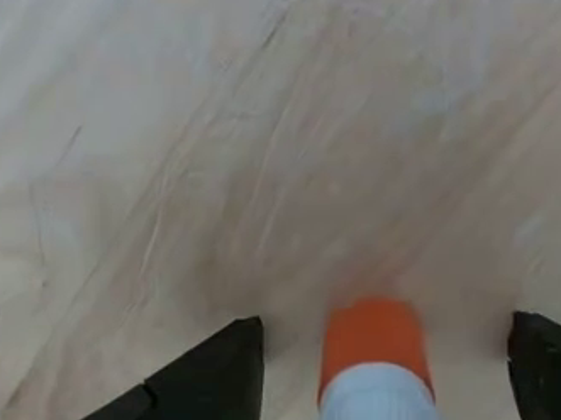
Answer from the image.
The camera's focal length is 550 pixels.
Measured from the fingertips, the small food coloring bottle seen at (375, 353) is 0.021 m away.
